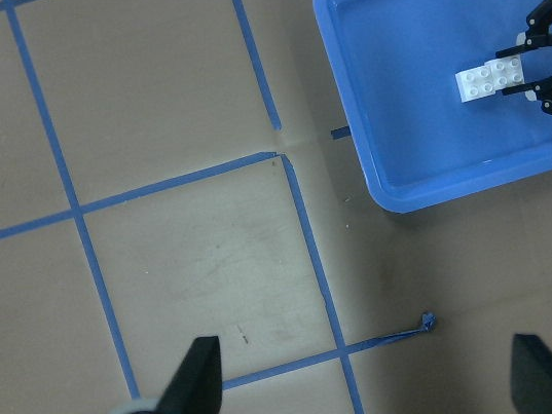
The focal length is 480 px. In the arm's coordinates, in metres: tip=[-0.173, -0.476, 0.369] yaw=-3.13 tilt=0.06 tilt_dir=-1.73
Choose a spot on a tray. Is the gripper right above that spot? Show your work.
Tray: pixel (464, 187)
Spot straight below the gripper: (339, 204)
Offset right in the picture ~ 0.132 m
Offset up in the picture ~ 0.020 m
Picture right, in the arm's axes = (cos(yaw), sin(yaw)) = (cos(-3.13), sin(-3.13)) = (-1.000, -0.012)
Picture up, in the arm's axes = (-sin(yaw), cos(yaw)) = (0.012, -1.000)
Move = offset right * picture right + offset up * picture up = 0.132 * (-1.000, -0.012) + 0.020 * (0.012, -1.000) = (-0.132, -0.022) m
New position = tip + move = (-0.173, -0.476) + (-0.132, -0.022) = (-0.305, -0.498) m
Length of the move = sqrt((-0.132)**2 + (-0.022)**2) = 0.134 m
Lined up (within 0.02 m)? 0.134 >= 0.02, so no
